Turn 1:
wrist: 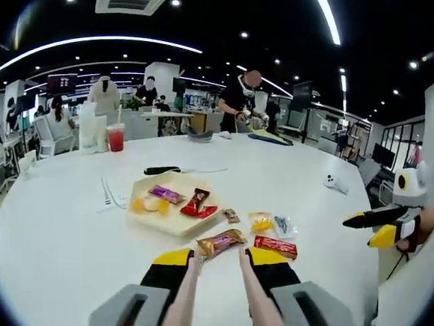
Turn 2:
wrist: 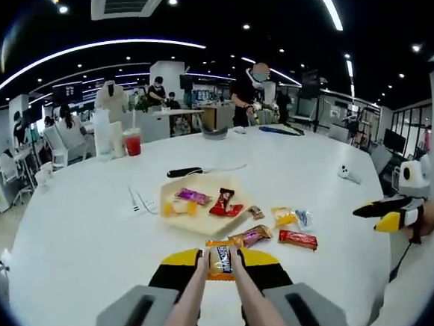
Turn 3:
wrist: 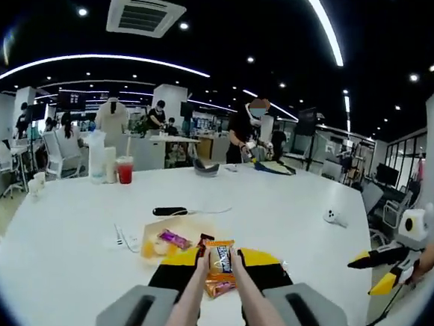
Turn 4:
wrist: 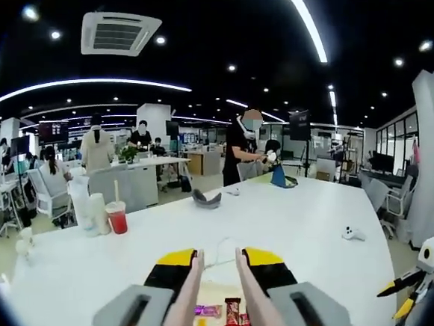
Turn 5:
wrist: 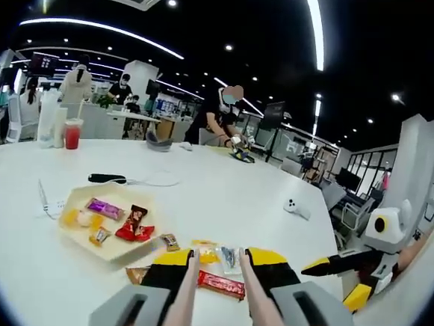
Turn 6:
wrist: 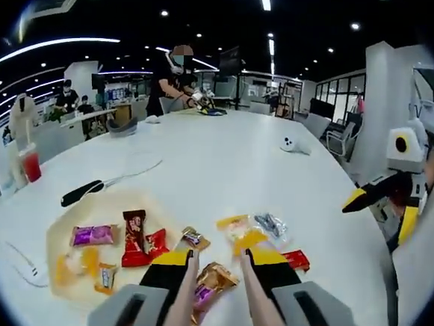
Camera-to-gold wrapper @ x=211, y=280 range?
134 mm

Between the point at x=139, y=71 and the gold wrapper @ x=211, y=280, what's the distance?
6206 mm

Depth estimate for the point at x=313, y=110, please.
3017 mm

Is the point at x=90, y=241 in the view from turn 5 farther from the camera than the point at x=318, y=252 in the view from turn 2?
No

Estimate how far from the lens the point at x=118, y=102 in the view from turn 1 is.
1795 mm

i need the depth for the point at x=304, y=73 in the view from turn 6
4823 mm

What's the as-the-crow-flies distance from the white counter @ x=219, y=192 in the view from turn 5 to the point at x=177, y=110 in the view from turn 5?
5544 mm

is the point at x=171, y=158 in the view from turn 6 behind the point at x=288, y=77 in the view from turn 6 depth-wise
No

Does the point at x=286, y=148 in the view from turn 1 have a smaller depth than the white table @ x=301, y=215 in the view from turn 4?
No

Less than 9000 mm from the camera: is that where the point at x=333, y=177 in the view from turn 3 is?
Yes

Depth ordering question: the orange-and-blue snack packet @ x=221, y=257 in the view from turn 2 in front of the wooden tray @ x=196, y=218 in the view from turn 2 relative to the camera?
Yes

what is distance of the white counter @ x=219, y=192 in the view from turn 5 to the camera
566 mm

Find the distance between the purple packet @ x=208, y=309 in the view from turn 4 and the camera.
227 mm

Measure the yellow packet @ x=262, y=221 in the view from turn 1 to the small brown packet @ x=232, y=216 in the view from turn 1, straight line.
67 mm

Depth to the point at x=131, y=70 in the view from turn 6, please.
4285 mm

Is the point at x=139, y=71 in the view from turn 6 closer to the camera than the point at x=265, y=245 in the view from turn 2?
No

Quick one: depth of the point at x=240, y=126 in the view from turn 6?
926 mm

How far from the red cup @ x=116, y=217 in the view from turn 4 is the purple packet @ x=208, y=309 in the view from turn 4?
488 mm

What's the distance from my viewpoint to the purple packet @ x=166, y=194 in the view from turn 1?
339 mm

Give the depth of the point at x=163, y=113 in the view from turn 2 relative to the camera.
2902 mm

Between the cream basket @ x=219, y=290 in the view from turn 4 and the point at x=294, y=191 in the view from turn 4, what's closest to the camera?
The cream basket @ x=219, y=290 in the view from turn 4

